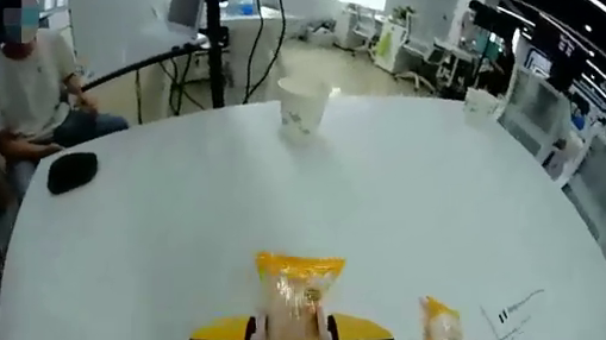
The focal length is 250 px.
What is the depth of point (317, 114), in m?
0.34
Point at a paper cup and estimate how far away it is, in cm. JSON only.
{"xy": [305, 95], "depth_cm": 30.9}
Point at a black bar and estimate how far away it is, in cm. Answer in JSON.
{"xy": [218, 38], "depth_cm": 51.7}
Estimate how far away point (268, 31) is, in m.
1.65
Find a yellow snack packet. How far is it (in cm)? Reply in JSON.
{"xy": [297, 282], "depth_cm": 13.3}
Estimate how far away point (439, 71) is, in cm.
297.1
